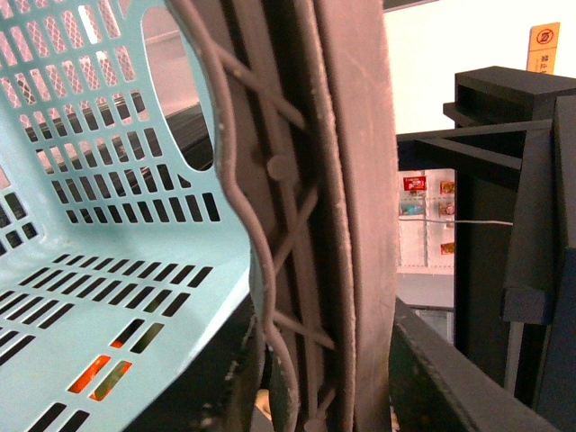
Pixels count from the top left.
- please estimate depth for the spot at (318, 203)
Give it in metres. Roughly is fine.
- ~0.07 m
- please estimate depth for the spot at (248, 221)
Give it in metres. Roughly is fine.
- ~0.06 m
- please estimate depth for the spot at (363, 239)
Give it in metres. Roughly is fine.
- ~0.07 m
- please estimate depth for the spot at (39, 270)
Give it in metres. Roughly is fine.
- ~0.30 m
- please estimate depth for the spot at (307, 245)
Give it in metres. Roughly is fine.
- ~0.07 m
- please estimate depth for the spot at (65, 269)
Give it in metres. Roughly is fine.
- ~0.30 m
